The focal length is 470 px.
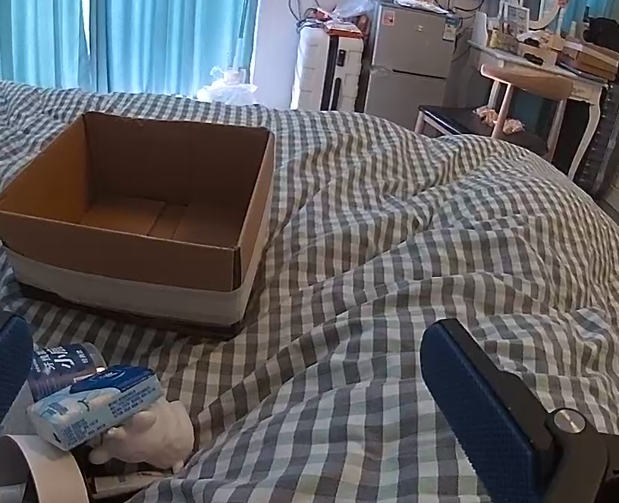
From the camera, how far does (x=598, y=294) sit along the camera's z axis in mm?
475

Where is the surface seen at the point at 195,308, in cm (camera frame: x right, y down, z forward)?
(-9.1, 4.8, 37.2)

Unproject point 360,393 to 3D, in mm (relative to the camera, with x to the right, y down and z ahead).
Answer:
(31, 83, 264)

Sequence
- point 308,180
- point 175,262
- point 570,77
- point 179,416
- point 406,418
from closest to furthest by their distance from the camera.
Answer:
point 406,418, point 179,416, point 175,262, point 308,180, point 570,77

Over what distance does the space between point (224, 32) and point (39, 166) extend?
223.7 cm

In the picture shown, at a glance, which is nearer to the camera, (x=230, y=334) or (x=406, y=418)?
(x=406, y=418)

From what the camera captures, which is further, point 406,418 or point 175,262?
point 175,262

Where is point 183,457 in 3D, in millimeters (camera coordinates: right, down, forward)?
(-78, 140, 283)

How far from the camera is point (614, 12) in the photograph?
2.21 m

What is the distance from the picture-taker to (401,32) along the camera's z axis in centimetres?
195.2

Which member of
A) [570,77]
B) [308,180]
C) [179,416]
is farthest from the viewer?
[570,77]

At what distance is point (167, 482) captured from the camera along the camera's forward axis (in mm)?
230

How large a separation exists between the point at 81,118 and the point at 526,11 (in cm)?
254.1

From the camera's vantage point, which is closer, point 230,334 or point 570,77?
point 230,334

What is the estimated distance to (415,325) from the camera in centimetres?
33.1

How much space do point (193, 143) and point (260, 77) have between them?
2091 mm

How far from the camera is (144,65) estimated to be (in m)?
2.35

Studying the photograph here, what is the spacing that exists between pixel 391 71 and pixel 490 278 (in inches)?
73.90

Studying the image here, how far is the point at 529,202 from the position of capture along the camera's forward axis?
54.3cm

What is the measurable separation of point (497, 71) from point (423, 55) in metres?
0.64

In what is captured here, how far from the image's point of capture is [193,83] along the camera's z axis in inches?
96.74

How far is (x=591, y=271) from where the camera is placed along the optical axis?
489mm

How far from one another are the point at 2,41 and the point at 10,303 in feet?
4.88
